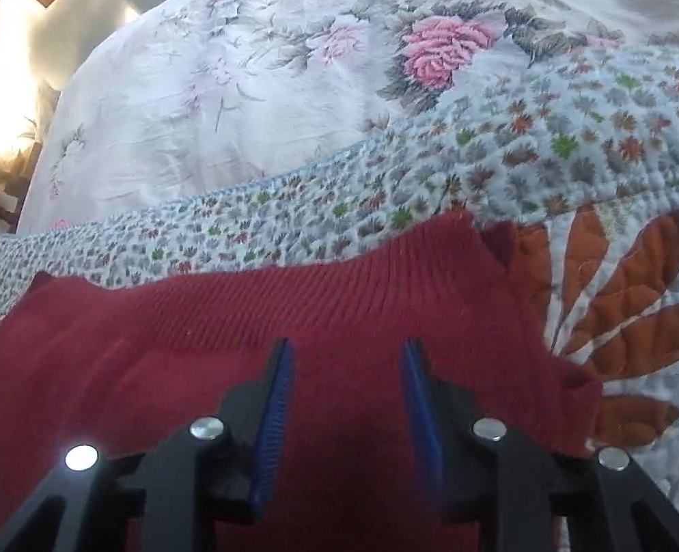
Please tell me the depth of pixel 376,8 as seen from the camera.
Pixel 376,8 sits about 58.4 cm away.

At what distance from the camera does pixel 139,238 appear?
40.9 cm or so.

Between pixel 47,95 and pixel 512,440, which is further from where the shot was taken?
That would be pixel 47,95.

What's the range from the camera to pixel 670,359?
About 14.8 cm from the camera.

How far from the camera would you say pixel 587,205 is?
I'd say 17.9 cm.

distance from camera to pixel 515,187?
It's roughly 20.9 cm from the lens.

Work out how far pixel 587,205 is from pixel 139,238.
Around 40.6 cm.

